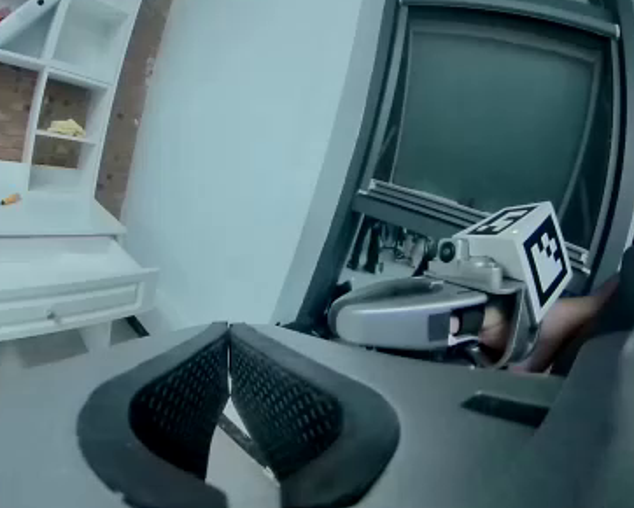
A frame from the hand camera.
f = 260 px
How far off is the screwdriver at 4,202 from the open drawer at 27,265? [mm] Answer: 246 millimetres
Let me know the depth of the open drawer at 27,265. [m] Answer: 0.487 metres
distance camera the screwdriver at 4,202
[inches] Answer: 17.7 inches
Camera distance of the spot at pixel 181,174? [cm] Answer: 104.0 centimetres
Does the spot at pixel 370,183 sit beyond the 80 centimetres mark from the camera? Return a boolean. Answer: true
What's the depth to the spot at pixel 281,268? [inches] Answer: 34.9 inches
